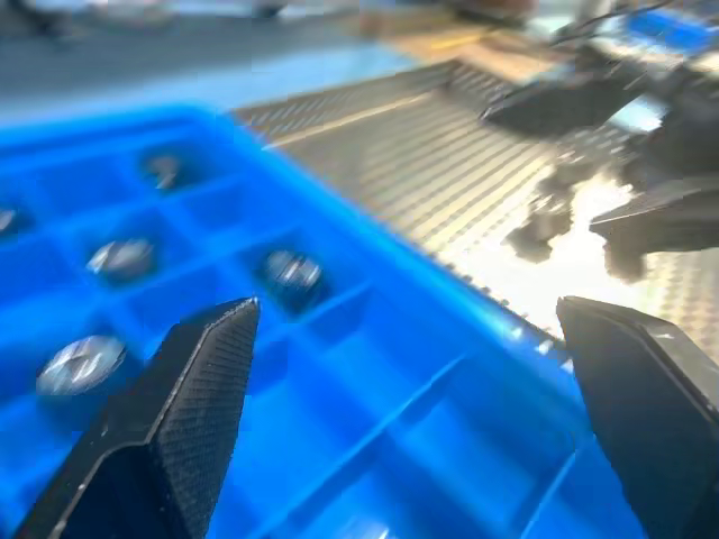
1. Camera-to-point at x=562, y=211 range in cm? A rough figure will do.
35 centimeters.
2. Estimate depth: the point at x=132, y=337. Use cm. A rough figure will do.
19 centimeters.
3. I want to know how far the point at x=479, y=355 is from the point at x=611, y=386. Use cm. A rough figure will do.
12 centimeters.
